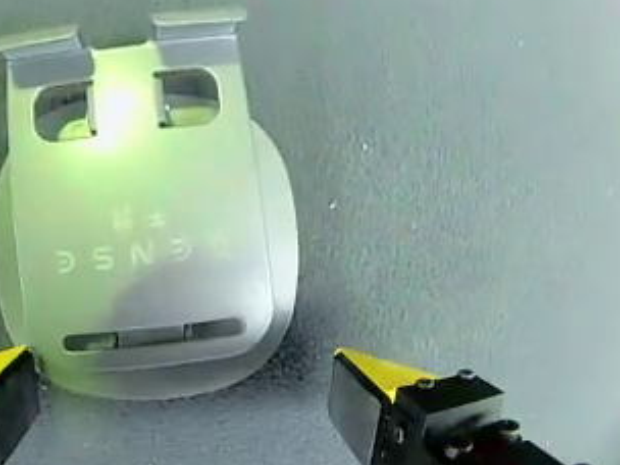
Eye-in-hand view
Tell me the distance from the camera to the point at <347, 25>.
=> 5.0 inches
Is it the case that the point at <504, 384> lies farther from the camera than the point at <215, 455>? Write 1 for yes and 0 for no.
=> 1
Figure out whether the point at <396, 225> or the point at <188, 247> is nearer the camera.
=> the point at <188, 247>
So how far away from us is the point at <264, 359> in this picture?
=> 4.6 inches
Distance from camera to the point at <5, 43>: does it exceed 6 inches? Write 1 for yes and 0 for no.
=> 0
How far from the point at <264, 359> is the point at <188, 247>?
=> 1.7 inches
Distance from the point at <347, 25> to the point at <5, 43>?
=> 4.0 inches
